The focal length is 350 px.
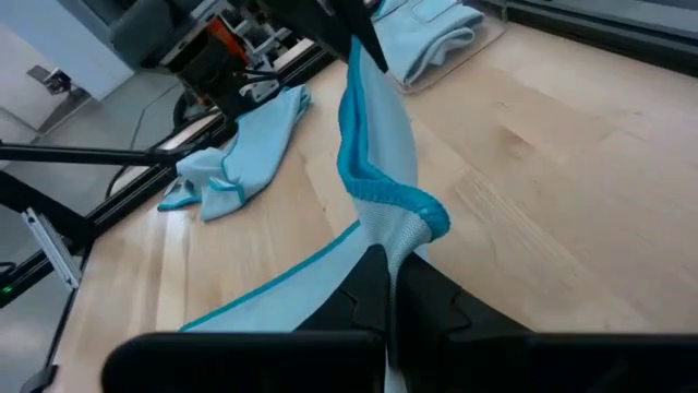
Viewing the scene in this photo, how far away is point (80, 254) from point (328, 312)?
740 millimetres

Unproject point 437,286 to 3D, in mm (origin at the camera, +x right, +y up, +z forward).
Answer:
(19, -18, 76)

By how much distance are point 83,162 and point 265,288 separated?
1.411 ft

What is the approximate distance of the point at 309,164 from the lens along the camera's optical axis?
44.1 cm

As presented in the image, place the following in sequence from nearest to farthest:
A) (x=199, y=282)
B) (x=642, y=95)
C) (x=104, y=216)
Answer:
(x=642, y=95)
(x=199, y=282)
(x=104, y=216)

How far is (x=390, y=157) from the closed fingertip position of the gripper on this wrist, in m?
0.04

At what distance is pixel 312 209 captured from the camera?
1.271 ft

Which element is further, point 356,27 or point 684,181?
point 684,181

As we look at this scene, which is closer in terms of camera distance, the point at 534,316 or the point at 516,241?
the point at 534,316

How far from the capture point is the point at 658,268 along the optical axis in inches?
7.83

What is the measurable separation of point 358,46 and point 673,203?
8.41 inches

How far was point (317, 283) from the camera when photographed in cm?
32.0

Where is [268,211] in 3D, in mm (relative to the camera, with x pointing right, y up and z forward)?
(-97, -13, 426)

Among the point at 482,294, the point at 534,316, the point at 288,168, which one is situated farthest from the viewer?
the point at 288,168

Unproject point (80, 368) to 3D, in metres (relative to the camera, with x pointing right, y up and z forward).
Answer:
(-0.327, -0.204, 0.424)

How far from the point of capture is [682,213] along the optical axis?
20.9 centimetres

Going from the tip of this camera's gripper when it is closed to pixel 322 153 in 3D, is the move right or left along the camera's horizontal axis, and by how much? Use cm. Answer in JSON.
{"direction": "left", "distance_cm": 4.4}

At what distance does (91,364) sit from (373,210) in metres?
0.48

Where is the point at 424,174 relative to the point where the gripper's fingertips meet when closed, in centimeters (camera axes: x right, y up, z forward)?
(6.1, 4.3, 22.5)

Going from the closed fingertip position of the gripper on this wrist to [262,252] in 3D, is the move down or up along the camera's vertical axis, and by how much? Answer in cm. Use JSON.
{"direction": "down", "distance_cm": 3.9}

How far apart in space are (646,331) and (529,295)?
0.06m

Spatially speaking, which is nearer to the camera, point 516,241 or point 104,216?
point 516,241

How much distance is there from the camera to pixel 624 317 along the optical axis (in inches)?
7.62

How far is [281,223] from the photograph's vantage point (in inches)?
15.68

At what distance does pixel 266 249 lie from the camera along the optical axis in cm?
38.4

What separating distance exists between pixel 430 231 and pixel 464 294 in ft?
0.10

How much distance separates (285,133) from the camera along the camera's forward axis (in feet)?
1.61
